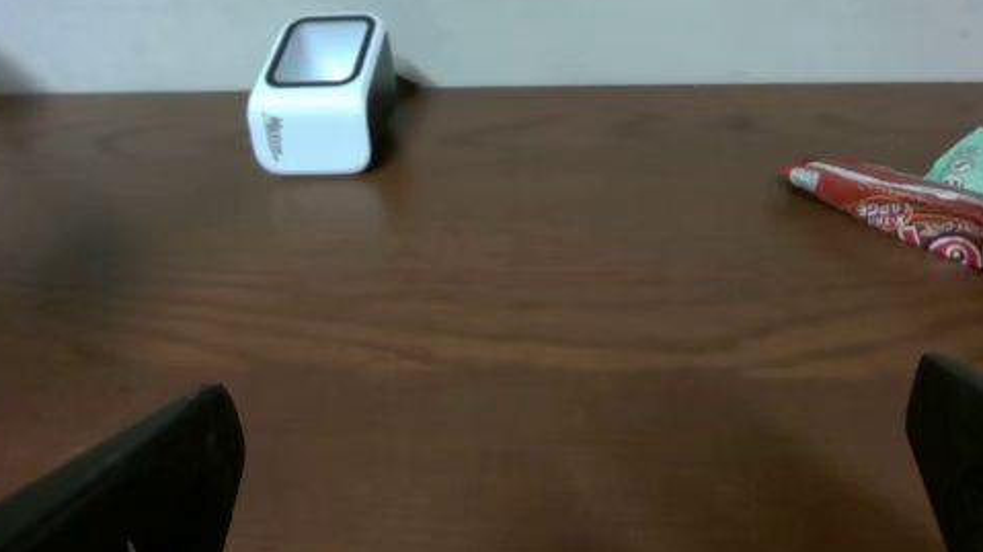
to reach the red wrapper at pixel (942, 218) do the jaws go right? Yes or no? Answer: Yes.
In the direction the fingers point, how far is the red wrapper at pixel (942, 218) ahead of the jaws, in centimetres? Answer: 25.9 cm ahead.
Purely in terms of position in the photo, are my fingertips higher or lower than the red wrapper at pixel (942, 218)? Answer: In the photo, the fingertips appear lower than the red wrapper at pixel (942, 218).
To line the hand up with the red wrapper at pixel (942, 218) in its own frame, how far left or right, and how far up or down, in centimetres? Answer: Move 21.4 cm right and 9.8 cm down.
